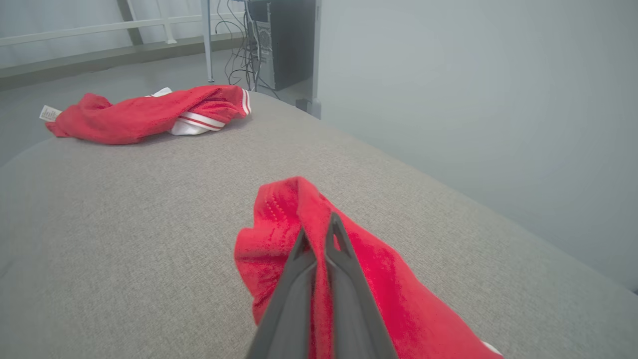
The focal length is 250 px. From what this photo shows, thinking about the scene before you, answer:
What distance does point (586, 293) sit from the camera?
0.758ft

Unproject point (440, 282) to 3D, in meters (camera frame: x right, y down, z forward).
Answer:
(0.112, 0.075, 0.223)

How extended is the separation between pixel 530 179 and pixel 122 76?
7.014ft

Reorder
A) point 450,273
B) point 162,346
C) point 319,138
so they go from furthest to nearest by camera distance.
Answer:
point 319,138 > point 450,273 > point 162,346

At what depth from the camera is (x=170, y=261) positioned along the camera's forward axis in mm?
227

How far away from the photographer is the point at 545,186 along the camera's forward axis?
19.23 inches

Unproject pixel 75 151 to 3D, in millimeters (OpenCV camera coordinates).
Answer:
(-368, -76, 359)

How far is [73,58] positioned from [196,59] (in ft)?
3.12

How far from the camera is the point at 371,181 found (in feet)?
1.09

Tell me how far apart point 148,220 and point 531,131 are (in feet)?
2.14

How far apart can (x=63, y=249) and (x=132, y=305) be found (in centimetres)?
11.9

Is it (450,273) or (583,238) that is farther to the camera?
(583,238)

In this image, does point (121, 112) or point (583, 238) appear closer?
point (121, 112)

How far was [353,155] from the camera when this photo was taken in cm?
38.6

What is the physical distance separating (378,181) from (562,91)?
38.9 centimetres

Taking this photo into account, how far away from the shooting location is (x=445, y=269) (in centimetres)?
23.4

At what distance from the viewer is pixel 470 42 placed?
475 mm

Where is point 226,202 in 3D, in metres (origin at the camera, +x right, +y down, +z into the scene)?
(-0.105, 0.001, 0.281)

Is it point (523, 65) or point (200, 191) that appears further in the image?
point (523, 65)

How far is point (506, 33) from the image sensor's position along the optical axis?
427mm

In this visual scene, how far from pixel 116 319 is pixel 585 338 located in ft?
1.29

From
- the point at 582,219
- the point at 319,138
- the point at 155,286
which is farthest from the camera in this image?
the point at 582,219

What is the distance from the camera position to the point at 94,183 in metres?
0.30
